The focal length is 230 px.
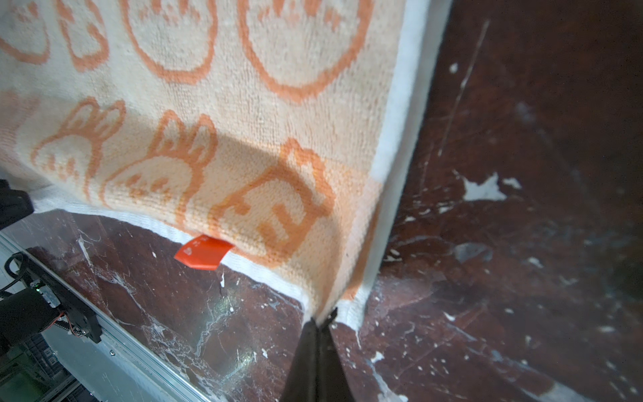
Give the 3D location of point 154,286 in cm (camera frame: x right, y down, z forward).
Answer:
(-14.8, 7.3, 21.1)

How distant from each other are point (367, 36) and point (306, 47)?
0.02 meters

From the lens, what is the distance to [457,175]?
7.7cm

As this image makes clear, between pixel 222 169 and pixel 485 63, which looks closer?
pixel 485 63

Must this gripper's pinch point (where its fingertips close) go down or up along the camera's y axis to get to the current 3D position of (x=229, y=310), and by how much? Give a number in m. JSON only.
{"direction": "down", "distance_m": 0.026}

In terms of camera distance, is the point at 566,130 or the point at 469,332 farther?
the point at 469,332

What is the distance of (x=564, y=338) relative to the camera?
82 millimetres

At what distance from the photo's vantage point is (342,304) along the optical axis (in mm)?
118

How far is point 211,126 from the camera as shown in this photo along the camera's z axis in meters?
0.10

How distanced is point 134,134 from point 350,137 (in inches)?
4.56

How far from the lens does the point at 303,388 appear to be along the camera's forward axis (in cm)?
6.1

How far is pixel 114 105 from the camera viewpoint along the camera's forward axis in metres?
0.12

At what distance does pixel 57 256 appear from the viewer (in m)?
0.31

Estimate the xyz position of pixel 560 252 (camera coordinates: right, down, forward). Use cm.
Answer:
(8.0, 1.5, 7.3)

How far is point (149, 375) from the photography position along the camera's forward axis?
12.78 inches

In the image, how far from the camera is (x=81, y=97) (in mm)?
134

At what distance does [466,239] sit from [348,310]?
66 mm

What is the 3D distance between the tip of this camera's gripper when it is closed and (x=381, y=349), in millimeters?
52

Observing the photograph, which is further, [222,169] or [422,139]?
[222,169]

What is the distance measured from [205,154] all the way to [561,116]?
12.6 centimetres

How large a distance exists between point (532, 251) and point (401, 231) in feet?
0.14

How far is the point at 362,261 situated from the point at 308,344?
0.128 feet

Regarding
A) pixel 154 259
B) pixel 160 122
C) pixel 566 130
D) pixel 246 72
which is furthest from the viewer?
pixel 154 259

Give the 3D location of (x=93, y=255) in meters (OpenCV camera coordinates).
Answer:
(-0.241, 0.054, 0.249)

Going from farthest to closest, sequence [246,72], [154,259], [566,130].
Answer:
[154,259], [246,72], [566,130]

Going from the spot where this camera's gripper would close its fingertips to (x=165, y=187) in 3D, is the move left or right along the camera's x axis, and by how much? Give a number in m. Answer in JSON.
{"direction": "left", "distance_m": 0.068}

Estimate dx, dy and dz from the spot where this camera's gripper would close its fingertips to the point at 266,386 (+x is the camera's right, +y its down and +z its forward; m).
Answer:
(-0.039, 0.095, 0.098)
